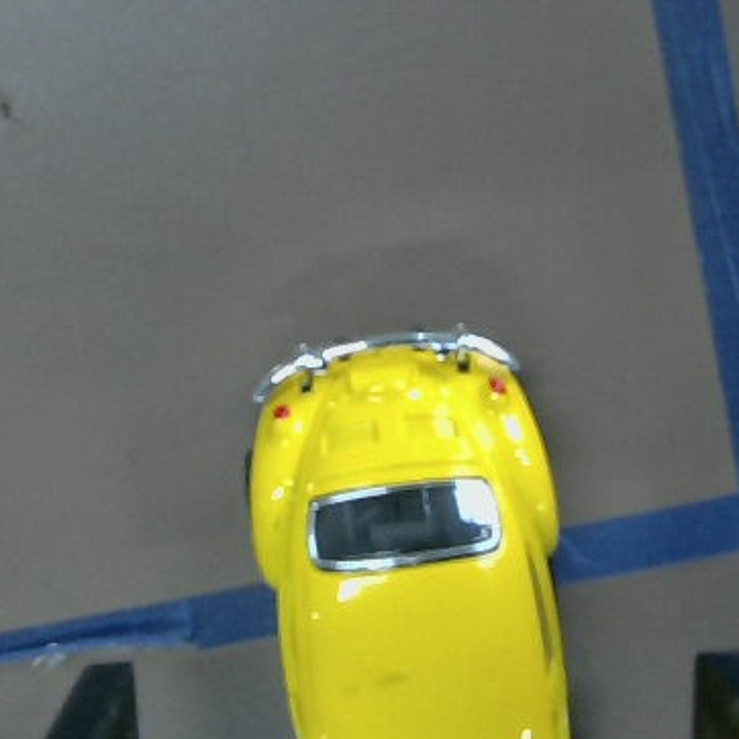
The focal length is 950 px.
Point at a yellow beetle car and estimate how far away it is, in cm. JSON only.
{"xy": [401, 480], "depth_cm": 13.5}
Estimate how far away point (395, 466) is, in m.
0.136
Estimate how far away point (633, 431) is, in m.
0.160
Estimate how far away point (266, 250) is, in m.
0.158
